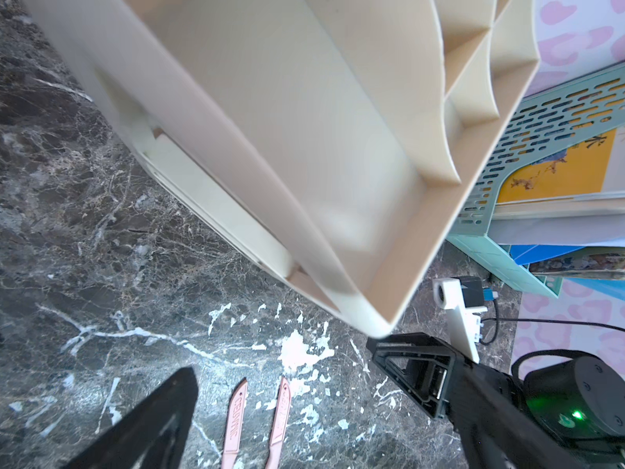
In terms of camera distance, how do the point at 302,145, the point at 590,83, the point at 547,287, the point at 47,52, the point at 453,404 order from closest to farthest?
the point at 453,404, the point at 302,145, the point at 47,52, the point at 590,83, the point at 547,287

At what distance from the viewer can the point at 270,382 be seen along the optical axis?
0.370 m

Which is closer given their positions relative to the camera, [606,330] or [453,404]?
[453,404]

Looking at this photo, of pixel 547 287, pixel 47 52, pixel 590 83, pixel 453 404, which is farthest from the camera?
pixel 547 287

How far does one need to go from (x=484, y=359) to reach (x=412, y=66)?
27.80 inches

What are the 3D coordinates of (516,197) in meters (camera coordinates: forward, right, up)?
(0.410, 0.332, 0.057)

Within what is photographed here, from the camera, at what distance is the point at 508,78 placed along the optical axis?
6.91 inches

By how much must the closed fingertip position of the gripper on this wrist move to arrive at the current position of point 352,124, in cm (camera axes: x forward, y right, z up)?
(4.2, 1.7, 10.5)

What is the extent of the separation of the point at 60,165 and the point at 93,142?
3.5 cm

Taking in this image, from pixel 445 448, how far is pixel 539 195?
525 millimetres

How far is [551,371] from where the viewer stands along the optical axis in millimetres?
241

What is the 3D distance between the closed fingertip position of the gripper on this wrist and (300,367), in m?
0.323

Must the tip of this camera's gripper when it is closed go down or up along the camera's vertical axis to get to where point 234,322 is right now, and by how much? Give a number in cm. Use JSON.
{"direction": "down", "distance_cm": 5.6}

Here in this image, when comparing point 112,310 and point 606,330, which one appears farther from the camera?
point 606,330

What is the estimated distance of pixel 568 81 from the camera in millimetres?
408

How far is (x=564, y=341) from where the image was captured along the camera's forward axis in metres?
0.658

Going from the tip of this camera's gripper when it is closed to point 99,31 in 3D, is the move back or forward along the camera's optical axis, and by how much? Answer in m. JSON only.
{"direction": "back", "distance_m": 0.043}

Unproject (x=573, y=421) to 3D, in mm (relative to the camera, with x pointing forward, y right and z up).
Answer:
(210, 219, -146)

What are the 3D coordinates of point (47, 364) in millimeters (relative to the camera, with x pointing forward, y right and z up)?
(269, -260, -120)

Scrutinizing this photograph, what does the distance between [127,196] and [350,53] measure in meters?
0.273

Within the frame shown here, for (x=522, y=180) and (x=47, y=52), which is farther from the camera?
(x=522, y=180)

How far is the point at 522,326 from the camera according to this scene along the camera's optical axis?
2.278 ft

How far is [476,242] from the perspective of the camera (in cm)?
46.2

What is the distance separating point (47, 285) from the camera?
26.6 cm

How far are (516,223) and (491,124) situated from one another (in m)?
0.357

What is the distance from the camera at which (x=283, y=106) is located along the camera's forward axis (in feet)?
0.404

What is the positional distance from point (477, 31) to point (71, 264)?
37.6 centimetres
